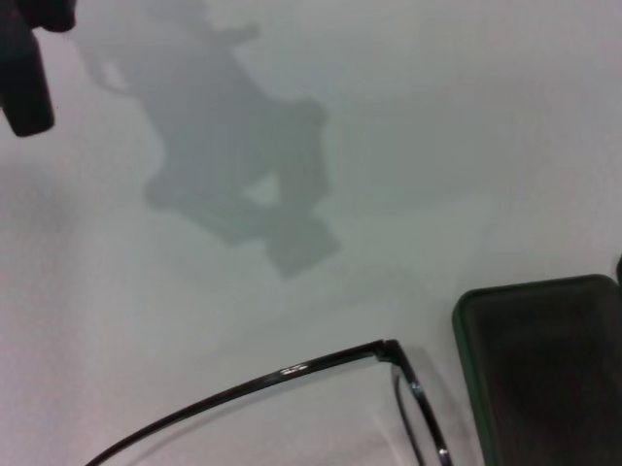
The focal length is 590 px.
From the camera, how far is the point at (x=3, y=338)?
Options: 412 mm | 112 mm | 215 mm
215 mm

How far is the point at (x=9, y=222) from where the picture was taken?
Options: 481 mm | 234 mm
234 mm

Could you tell me how far apart the point at (x=3, y=338) and the point at (x=183, y=281) really are?
Options: 16 mm | 66 mm | 134 mm | 33 mm
66 mm

What's the distance to the point at (x=157, y=241) from the camera position?
Options: 992 mm | 478 mm | 230 mm
230 mm

What's the as-the-crow-flies distance from the point at (x=157, y=241) to the point at (x=356, y=315)?
Options: 82 mm | 171 mm
82 mm

Camera distance of the point at (x=183, y=281)?
Options: 49 mm | 480 mm | 224 mm | 104 mm
224 mm

